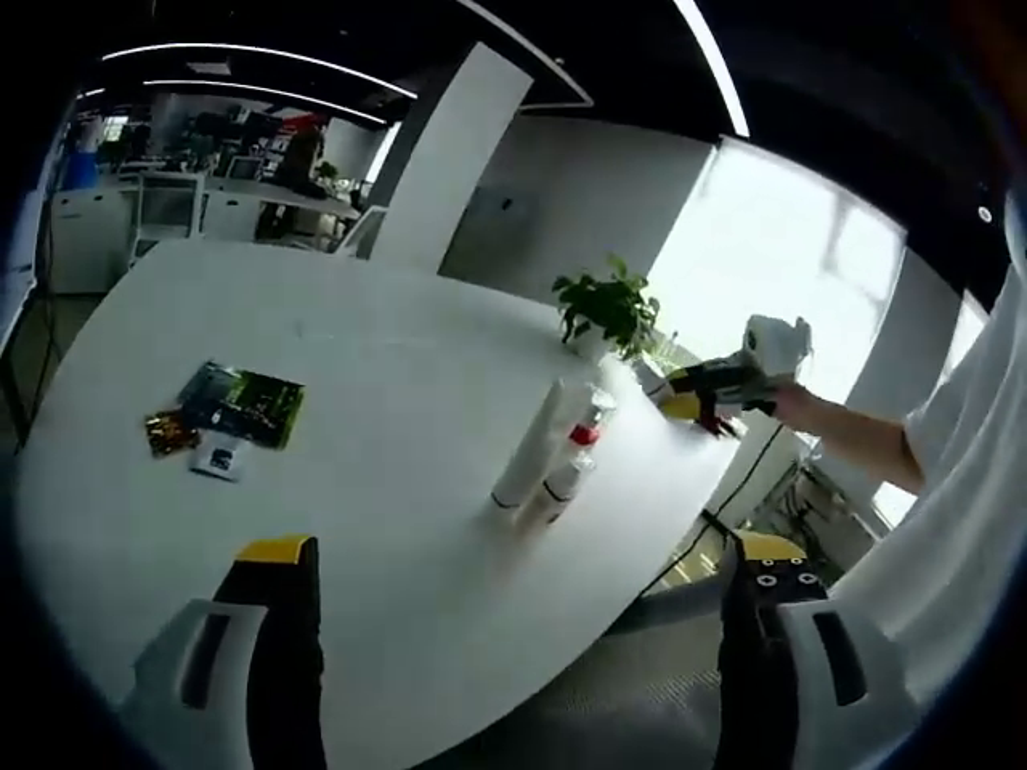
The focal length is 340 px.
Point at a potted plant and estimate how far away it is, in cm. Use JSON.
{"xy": [607, 313], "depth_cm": 102.8}
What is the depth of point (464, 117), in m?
2.201
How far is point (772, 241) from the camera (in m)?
1.829
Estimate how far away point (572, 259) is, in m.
2.875
